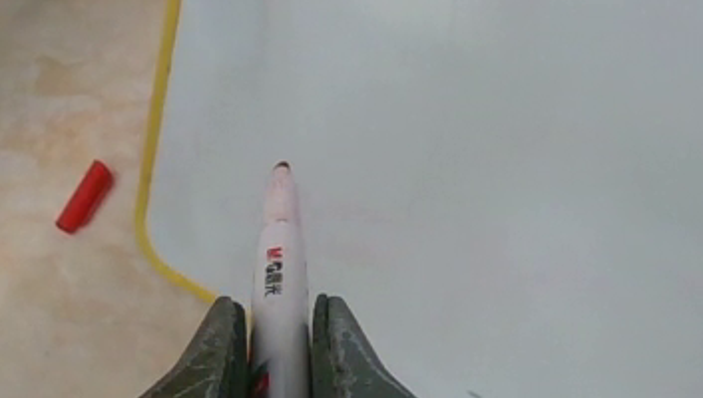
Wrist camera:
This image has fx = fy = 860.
How far does pixel <98, 343> lie from the point of view of this shot?
Options: 1582 millimetres | 815 millimetres | 3073 millimetres | 420 millimetres
420 millimetres
what is the distance from camera to pixel <184, 190> minus the distance to pixel <431, 209>
Options: 52 millimetres | 29 millimetres
52 millimetres
how far apart pixel <700, 148> and the thin marker near <279, 241>
Options: 168 millimetres | 319 millimetres
168 millimetres
What is the depth value of the thin marker near <279, 241>?
Options: 97 millimetres | 165 millimetres
165 millimetres
Determine whether pixel <582, 52> is located at a distance greater than 120 millimetres from the camera.
Options: No | Yes
Yes
